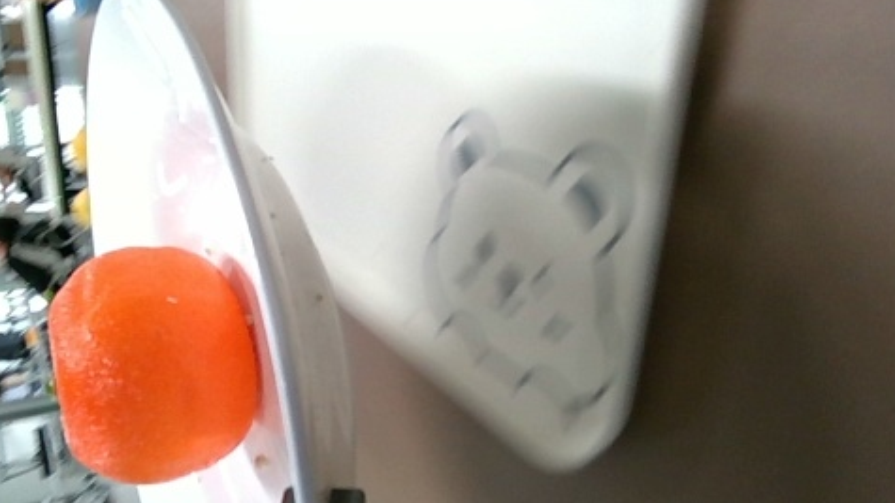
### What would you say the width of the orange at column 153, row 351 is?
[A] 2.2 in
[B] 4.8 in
A

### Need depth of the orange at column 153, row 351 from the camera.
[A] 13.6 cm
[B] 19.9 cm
B

